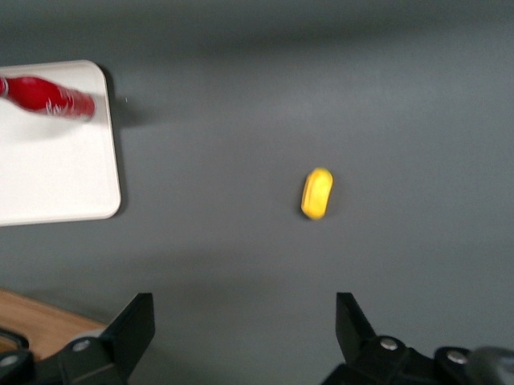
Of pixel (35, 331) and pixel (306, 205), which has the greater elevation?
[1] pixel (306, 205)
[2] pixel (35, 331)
2

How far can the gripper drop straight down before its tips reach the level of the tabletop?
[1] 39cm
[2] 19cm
1

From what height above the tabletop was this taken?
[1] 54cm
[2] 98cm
1

